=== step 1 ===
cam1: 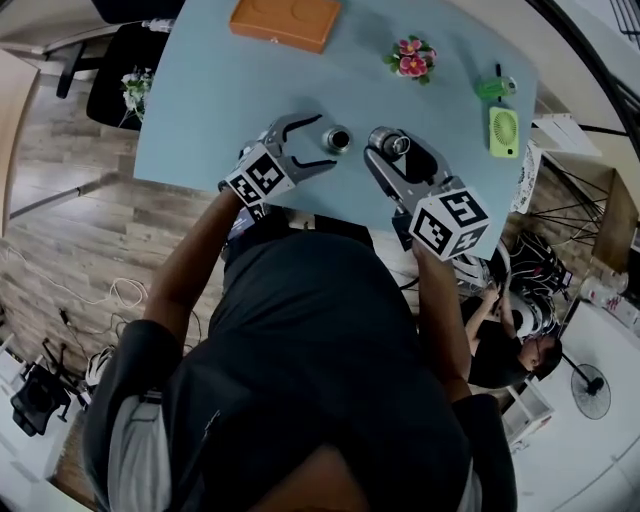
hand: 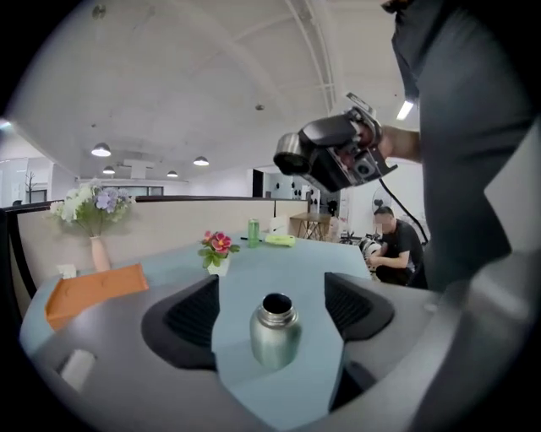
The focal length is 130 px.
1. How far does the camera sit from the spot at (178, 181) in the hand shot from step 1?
Roughly 204.2 inches.
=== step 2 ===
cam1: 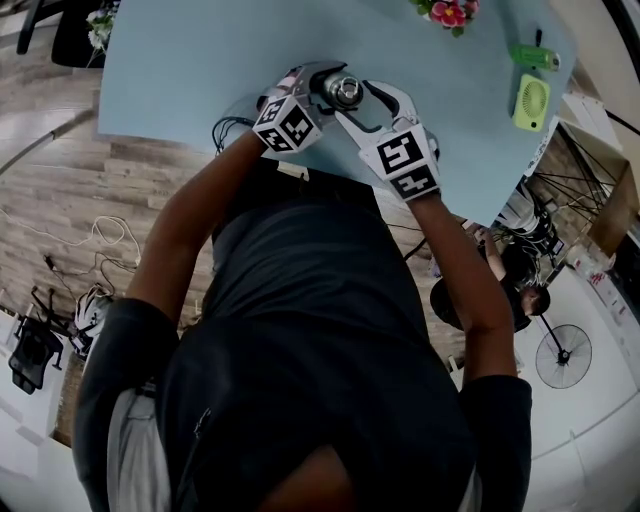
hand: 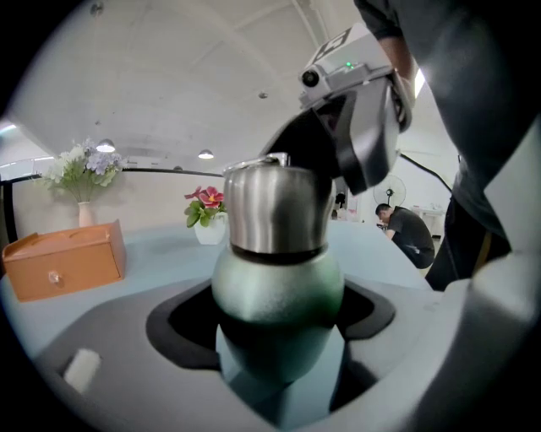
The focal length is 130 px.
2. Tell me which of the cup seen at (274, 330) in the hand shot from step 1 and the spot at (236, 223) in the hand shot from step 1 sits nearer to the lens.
The cup seen at (274, 330) in the hand shot from step 1.
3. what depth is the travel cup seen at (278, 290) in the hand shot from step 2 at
Roughly 2.4 inches.
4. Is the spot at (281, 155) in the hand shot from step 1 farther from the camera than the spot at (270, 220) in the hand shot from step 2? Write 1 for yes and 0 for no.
1
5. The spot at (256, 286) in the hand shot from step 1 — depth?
Roughly 13.3 inches.
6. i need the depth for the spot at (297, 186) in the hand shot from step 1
Roughly 203.1 inches.
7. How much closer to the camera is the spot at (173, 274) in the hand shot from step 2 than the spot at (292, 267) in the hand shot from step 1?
11.0 inches.
